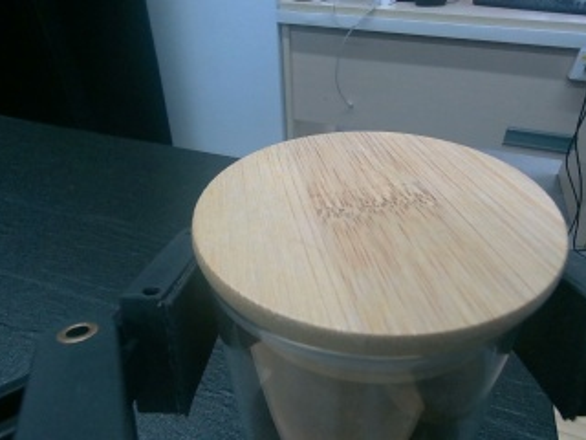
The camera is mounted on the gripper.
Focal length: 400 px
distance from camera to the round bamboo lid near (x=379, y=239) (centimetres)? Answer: 6.8
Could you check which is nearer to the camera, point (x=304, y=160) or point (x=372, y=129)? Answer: point (x=304, y=160)
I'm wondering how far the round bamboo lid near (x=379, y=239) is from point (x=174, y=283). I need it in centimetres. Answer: 3.8
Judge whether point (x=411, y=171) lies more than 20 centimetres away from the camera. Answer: Nope
